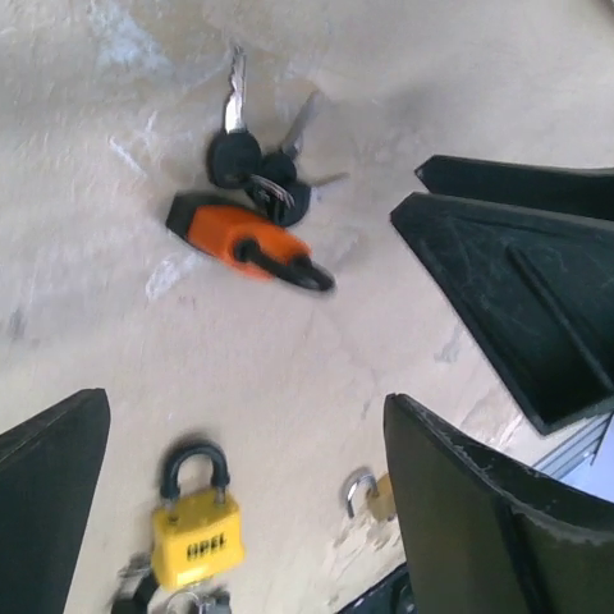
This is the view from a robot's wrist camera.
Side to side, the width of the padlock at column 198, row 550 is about 0.046 metres.
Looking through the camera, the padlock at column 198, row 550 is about 0.283 metres away.
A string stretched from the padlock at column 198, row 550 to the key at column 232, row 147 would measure 0.200 metres.
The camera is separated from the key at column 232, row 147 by 0.219 metres.
